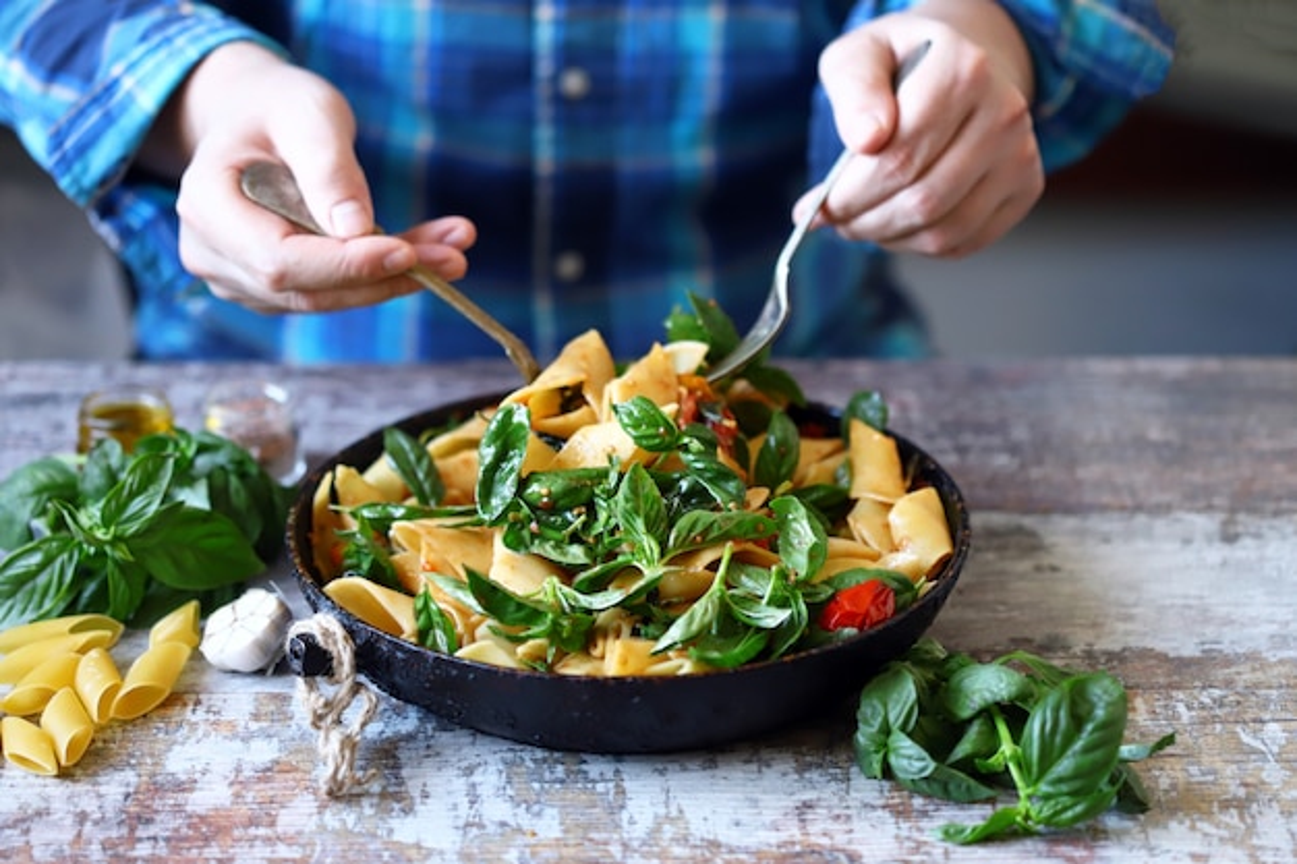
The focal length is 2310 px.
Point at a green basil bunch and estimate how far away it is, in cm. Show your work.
Location: (1003, 738)
Edge pixels: (858, 709), (1173, 742)
Apparent span = √((1173 − 858)² + (742 − 709)²) = 317 px
Actual span ≈ 12.1 cm
Distance = focal length × actual span ÷ apparent span = 2310 × 12.1 ÷ 317 = 88.2 cm
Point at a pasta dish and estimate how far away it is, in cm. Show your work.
Location: (635, 525)
Edge pixels: (311, 537), (939, 512)
Apparent span = √((939 − 311)² + (537 − 512)²) = 628 px
Actual span ≈ 25.8 cm
Distance = focal length × actual span ÷ apparent span = 2310 × 25.8 ÷ 628 = 94.9 cm
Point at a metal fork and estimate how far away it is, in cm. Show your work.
Location: (786, 257)
Edge pixels: (719, 378), (927, 42)
Apparent span = √((927 − 719)² + (378 − 42)²) = 395 px
Actual span ≈ 18.5 cm
Distance = focal length × actual span ÷ apparent span = 2310 × 18.5 ÷ 395 = 108.2 cm
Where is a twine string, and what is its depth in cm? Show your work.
Location: (336, 705)
Edge pixels: (324, 614), (347, 792)
Apparent span = √((347 − 324)² + (792 − 614)²) = 179 px
Actual span ≈ 7.1 cm
Distance = focal length × actual span ÷ apparent span = 2310 × 7.1 ÷ 179 = 91.6 cm
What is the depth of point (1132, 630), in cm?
101.4
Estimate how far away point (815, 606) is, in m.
0.924
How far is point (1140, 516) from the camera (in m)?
1.126
